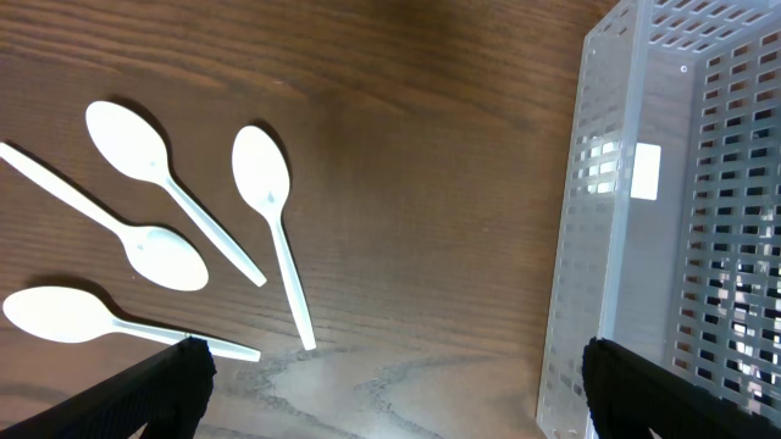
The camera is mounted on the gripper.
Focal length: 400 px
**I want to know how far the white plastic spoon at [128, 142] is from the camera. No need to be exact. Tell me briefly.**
It's about 28 cm away.

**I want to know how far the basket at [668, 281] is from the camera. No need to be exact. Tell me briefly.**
It's about 33 cm away.

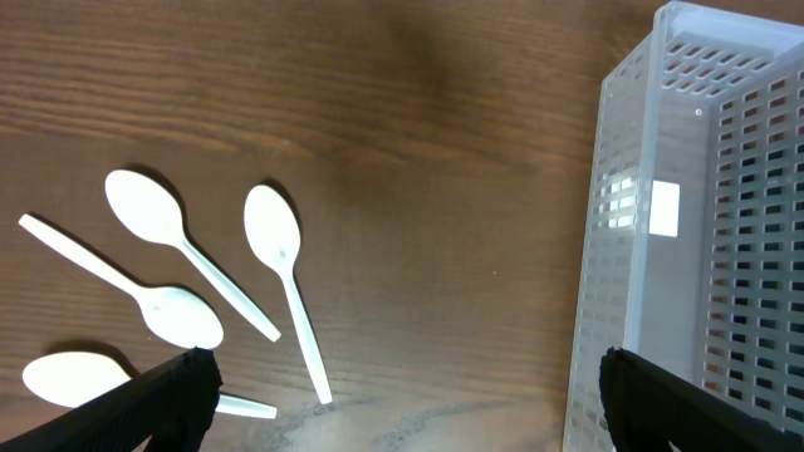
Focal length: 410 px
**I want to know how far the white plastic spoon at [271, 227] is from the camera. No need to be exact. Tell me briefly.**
It's about 31 cm away.

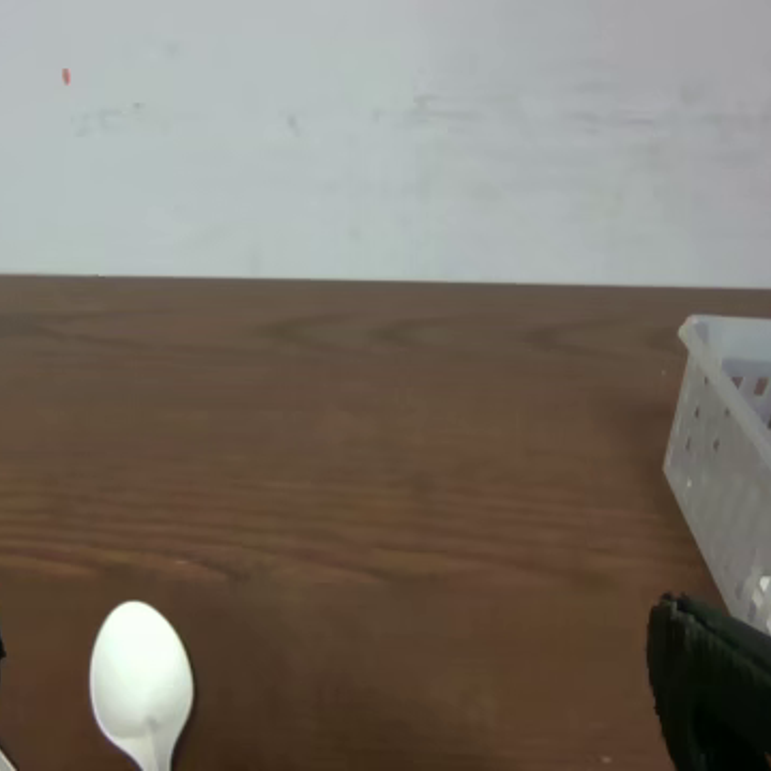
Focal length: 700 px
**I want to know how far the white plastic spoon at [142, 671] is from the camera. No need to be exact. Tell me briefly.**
It's about 27 cm away.

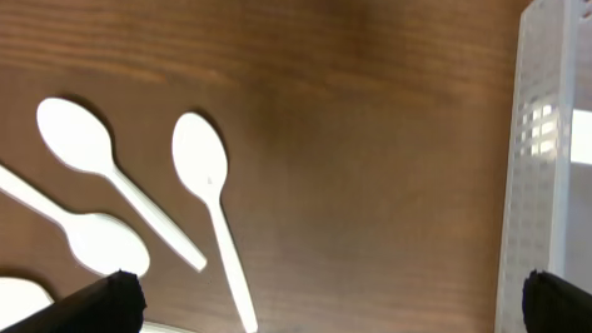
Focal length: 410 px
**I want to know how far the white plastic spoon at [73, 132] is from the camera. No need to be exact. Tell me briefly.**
It's about 31 cm away.

